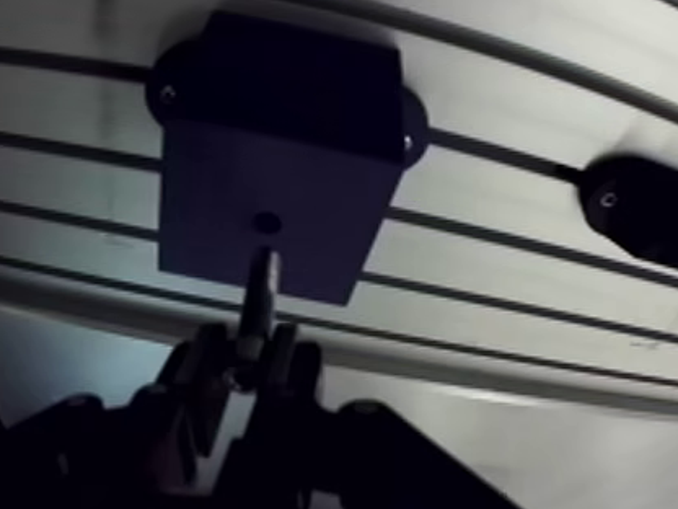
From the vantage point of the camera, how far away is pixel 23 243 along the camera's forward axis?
331mm

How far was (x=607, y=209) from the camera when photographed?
273mm

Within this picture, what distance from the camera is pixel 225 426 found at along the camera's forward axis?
44.4 cm

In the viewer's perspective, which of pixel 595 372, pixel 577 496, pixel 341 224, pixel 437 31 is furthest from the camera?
pixel 577 496

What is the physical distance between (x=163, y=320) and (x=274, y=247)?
18.3 centimetres

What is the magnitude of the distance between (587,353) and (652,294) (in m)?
0.067

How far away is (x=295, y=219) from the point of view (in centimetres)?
20.8

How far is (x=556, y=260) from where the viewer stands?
12.49 inches

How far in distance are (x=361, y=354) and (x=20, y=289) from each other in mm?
224

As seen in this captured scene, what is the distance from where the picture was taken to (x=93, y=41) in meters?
0.233

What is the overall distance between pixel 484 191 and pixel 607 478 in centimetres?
37.7

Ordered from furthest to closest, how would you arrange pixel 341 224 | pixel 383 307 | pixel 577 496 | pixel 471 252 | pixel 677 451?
pixel 577 496, pixel 677 451, pixel 383 307, pixel 471 252, pixel 341 224

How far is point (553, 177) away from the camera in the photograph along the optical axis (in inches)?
10.92

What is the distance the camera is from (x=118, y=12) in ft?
0.732

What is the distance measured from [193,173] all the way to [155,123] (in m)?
0.085

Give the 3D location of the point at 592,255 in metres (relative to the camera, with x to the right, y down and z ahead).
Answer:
(0.137, 0.000, 0.319)

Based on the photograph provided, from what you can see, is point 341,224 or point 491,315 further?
point 491,315

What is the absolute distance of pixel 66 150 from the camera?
281 mm

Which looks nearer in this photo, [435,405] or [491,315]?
[491,315]

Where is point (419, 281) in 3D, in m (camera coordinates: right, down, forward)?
(0.045, 0.015, 0.346)

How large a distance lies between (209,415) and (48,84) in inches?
7.12

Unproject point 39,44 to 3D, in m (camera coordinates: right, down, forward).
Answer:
(-0.127, -0.090, 0.233)

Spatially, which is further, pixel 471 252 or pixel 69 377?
pixel 69 377
